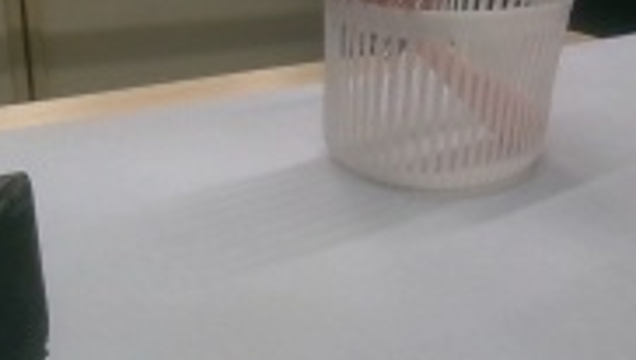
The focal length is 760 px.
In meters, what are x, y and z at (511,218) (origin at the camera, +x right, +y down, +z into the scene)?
(0.093, 0.018, 0.367)

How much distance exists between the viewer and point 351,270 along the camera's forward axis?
31.8cm

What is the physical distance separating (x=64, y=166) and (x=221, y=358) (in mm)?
172

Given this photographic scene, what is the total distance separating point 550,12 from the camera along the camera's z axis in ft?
1.182

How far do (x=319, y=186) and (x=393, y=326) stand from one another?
4.50 inches

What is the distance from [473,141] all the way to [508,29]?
0.057 meters

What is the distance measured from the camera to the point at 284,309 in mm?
290

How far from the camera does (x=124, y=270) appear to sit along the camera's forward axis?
30.9 cm

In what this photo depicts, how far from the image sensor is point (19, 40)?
1.482 meters

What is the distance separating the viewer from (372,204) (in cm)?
37.1

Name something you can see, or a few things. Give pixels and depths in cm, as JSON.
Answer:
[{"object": "basket", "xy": [442, 85], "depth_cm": 35.4}]

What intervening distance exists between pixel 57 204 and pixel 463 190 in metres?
0.198

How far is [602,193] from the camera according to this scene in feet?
1.300

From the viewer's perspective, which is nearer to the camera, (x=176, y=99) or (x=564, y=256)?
(x=564, y=256)

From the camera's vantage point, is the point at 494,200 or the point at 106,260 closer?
the point at 106,260

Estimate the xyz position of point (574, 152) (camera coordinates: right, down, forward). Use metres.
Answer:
(0.151, -0.017, 0.445)

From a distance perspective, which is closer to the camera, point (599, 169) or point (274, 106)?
point (599, 169)

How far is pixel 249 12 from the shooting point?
1.728 meters
